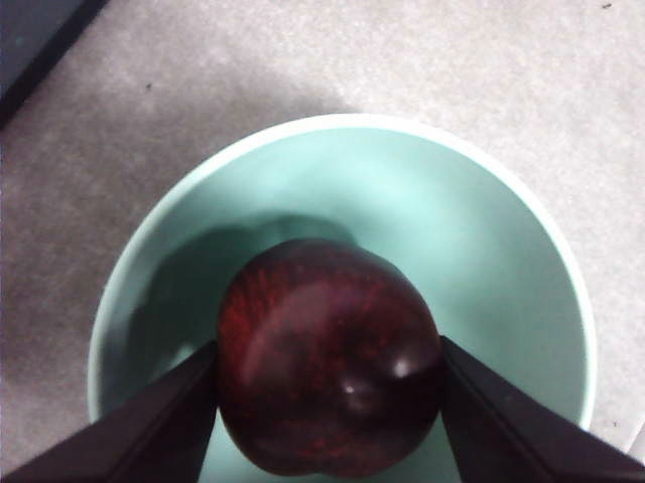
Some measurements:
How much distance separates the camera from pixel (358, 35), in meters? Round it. 0.17 meters
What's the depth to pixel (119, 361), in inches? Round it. 4 inches
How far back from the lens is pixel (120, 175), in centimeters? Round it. 16 centimeters
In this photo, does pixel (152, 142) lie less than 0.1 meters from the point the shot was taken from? no
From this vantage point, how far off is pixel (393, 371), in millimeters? 103 millimeters
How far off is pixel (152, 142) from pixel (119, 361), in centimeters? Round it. 8 centimeters
